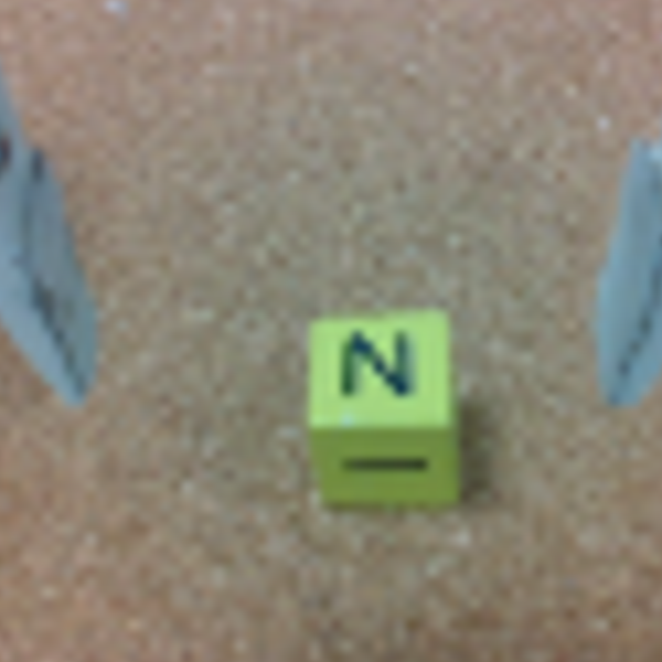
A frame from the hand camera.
How far is the yellow block from where the picture was taken? No need to be exact. (Use "N/A" if it's out of view.)
Answer: about 0.26 meters
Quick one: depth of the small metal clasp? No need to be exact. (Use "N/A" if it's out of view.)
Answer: N/A
please estimate depth for pixel (314, 314)
No need to be exact.
Answer: about 0.33 meters
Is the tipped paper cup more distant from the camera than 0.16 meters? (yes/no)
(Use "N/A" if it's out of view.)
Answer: N/A
What is the distance between the camera and pixel (411, 261)? No need to be exact.
Answer: about 0.34 meters
